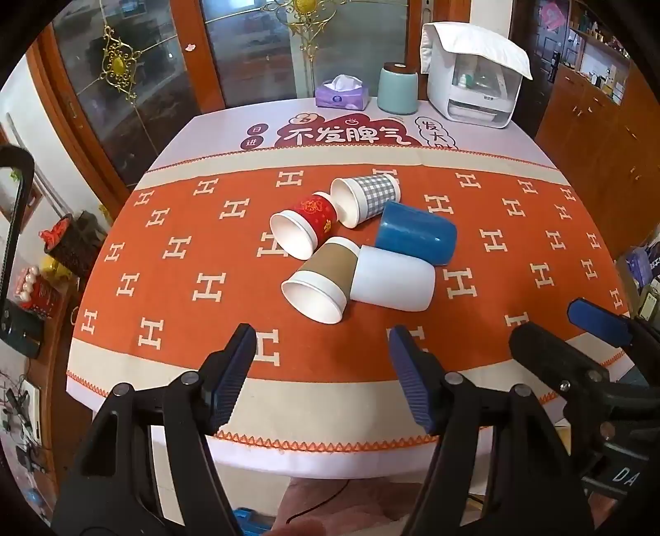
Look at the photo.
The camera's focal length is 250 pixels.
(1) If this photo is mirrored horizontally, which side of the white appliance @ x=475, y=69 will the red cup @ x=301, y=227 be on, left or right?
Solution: right
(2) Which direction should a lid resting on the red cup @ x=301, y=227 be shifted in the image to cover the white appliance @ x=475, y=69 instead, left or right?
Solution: right
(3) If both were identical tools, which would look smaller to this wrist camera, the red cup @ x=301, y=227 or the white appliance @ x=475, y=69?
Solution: the white appliance
